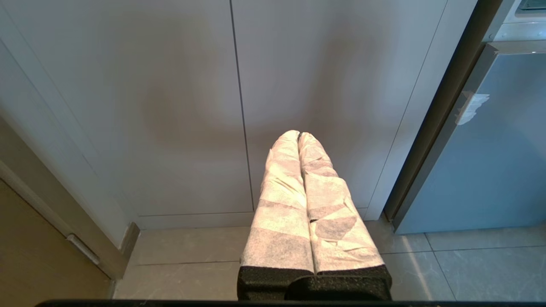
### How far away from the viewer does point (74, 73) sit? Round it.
The depth is 0.66 m.

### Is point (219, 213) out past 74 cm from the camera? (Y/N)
Y

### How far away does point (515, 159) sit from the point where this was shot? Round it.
I'd say 0.85 m.

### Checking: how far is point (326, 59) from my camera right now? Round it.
Depth: 0.68 m.

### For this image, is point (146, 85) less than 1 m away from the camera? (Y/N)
Y

